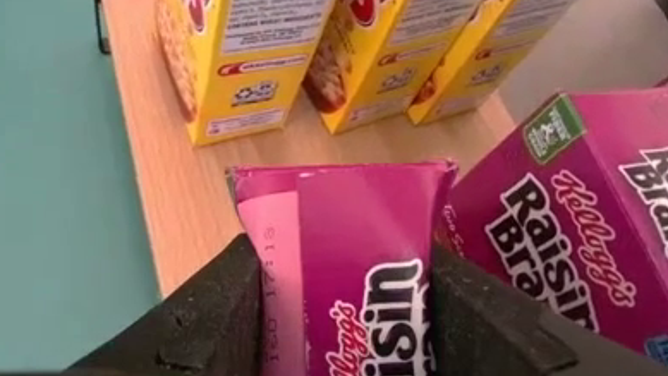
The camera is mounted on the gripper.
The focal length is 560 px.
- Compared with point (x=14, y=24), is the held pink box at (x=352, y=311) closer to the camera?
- yes
